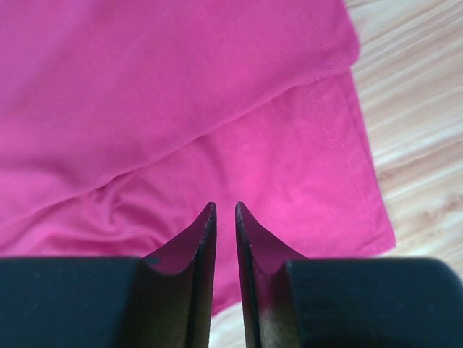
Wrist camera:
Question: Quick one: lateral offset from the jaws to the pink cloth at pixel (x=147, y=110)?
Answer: Left by 5.3 cm

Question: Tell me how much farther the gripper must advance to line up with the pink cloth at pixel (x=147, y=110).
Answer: ~7.1 cm

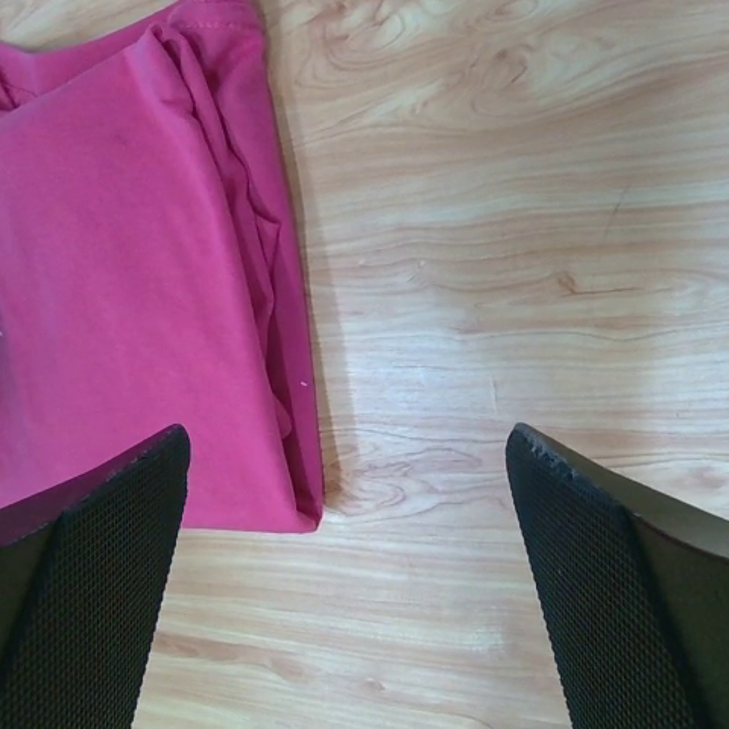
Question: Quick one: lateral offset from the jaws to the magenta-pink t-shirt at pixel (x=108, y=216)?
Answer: Left by 9.9 cm

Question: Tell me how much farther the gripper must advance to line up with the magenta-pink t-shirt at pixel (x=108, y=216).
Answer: ~11.8 cm

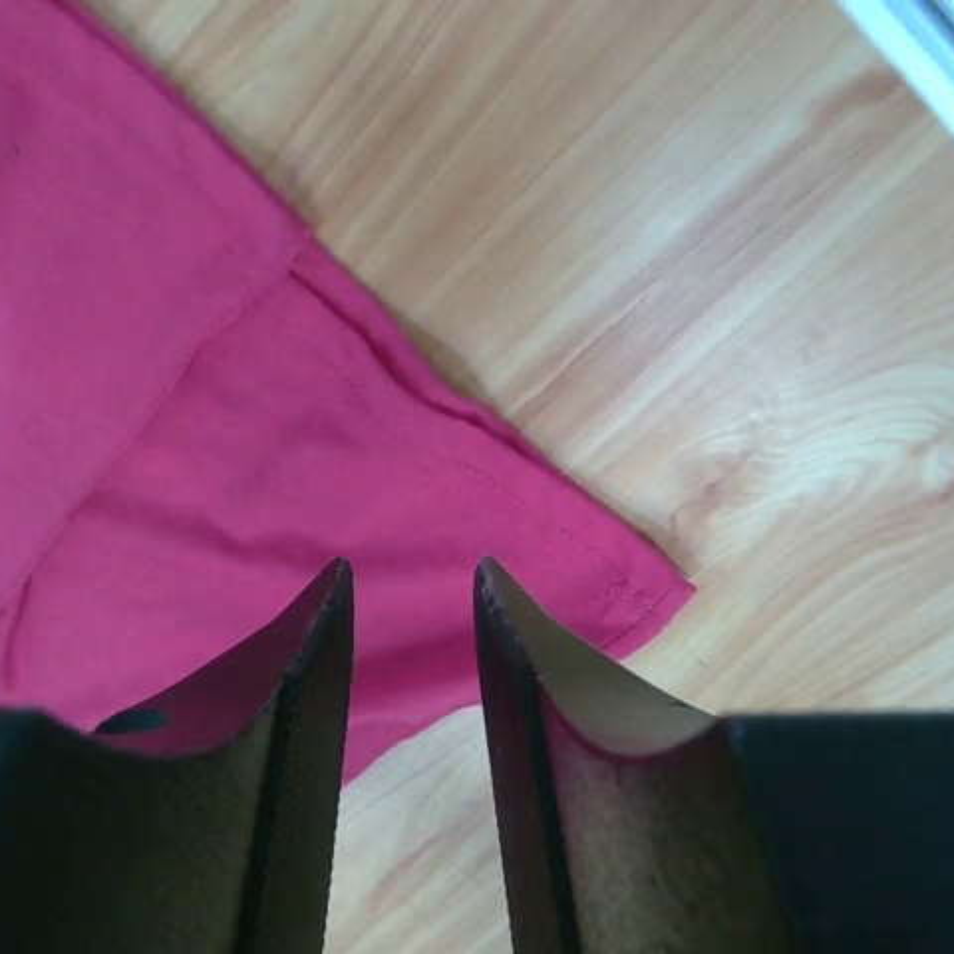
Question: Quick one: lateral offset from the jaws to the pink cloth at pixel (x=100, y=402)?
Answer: Left by 9.7 cm

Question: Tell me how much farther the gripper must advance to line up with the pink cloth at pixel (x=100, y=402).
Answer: ~8.8 cm

